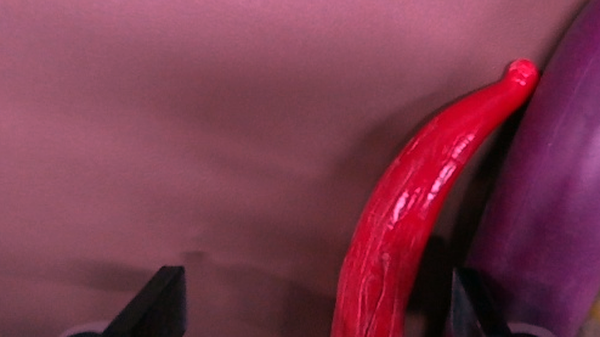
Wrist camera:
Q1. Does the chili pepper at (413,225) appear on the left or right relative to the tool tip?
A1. right

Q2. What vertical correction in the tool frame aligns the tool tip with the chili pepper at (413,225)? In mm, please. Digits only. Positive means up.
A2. 26

